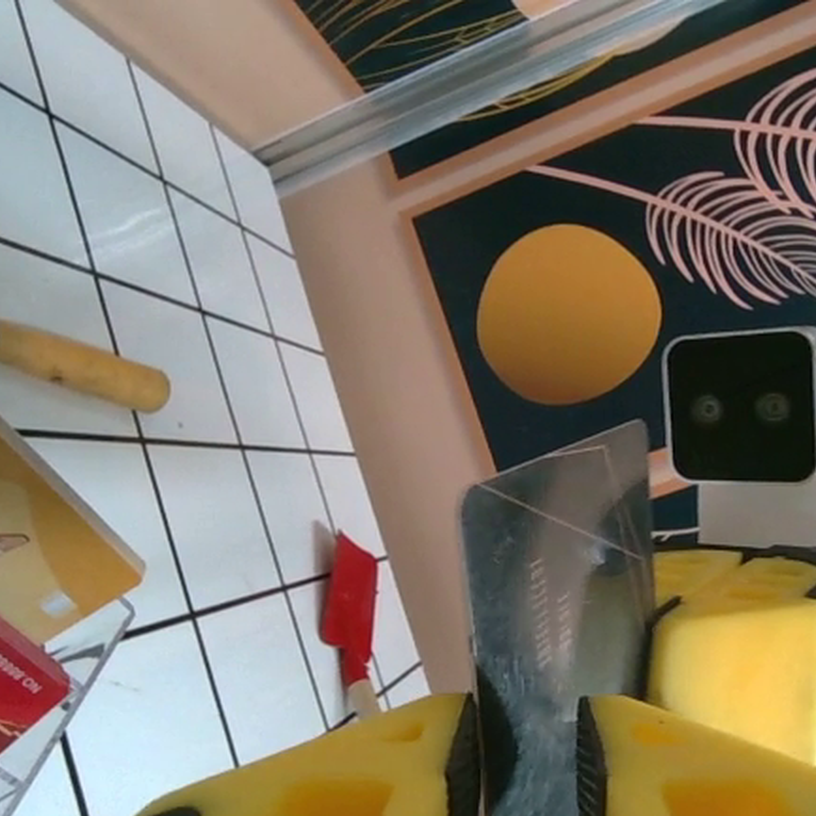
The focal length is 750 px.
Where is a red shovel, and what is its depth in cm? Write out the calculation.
Pixel: (347, 617)
Edges: (349, 539), (349, 705)
Size in the image = 705 − 539 = 166 px
Physical size ≈ 12.4 cm
Depth = focal length × physical size / size in the image = 750 × 12.4 / 166 = 56.0 cm
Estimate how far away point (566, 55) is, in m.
0.733
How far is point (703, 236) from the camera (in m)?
0.712
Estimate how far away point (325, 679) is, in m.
0.509
